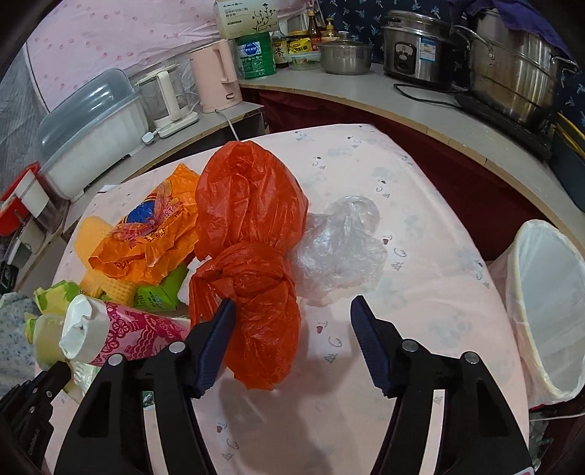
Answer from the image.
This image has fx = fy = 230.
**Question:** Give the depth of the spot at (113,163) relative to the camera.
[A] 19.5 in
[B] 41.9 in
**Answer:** A

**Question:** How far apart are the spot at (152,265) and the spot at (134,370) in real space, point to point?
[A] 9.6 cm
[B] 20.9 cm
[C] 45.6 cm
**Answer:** A

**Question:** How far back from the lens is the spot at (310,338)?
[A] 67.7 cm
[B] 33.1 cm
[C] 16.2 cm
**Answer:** C

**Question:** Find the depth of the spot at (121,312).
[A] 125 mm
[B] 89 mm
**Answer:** B

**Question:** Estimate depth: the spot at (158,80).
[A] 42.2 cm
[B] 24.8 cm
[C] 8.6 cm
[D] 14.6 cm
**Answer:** A

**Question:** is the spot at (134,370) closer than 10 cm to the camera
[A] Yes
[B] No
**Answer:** A

